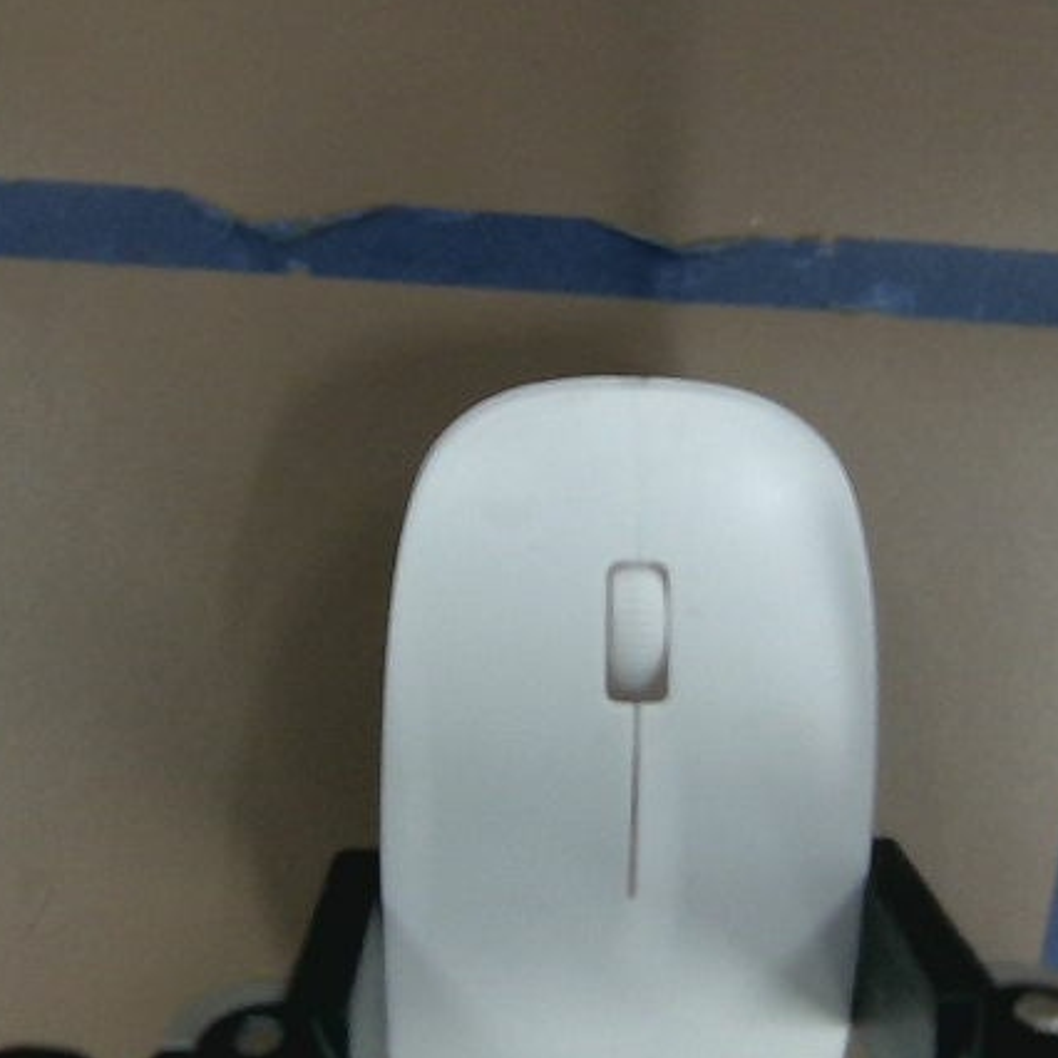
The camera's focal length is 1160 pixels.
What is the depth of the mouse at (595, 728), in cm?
13.7
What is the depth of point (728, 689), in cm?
13.4
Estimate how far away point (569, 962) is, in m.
0.136
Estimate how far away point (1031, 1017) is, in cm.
10.7
